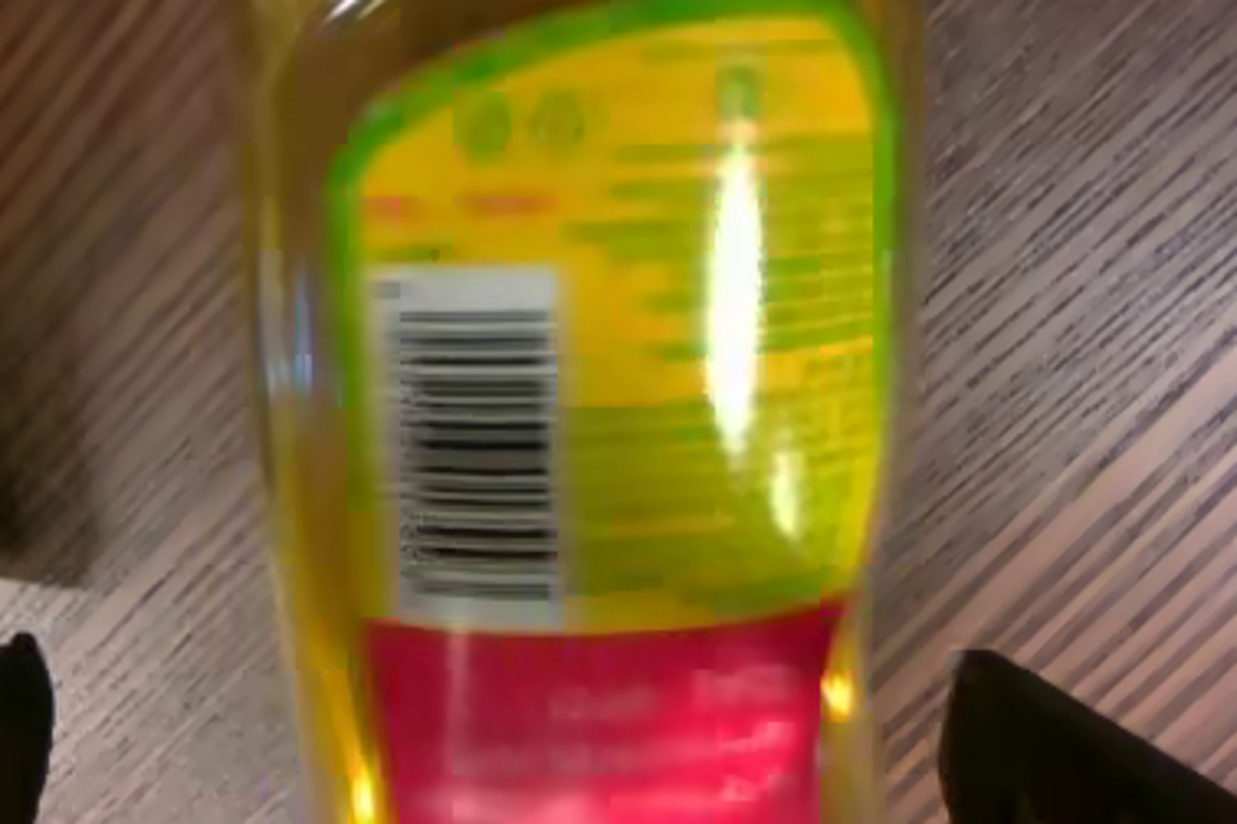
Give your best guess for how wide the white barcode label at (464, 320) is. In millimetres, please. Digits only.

14

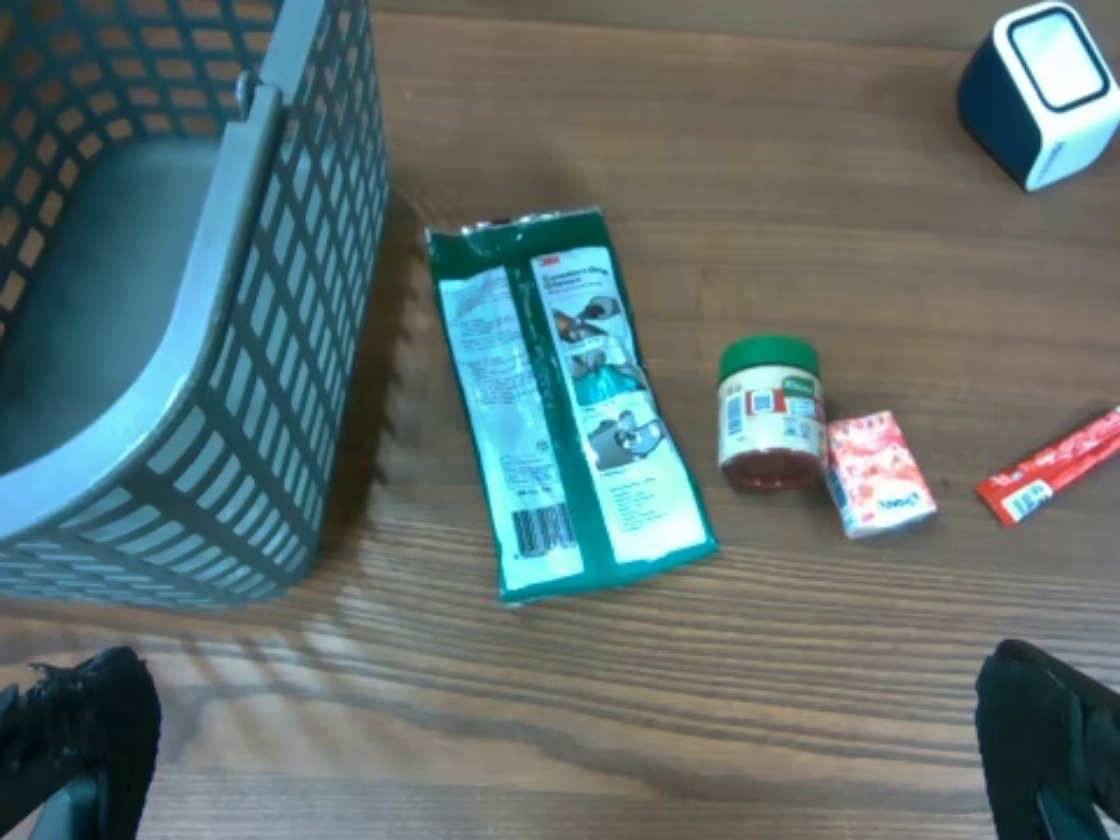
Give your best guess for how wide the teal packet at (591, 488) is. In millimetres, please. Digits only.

123

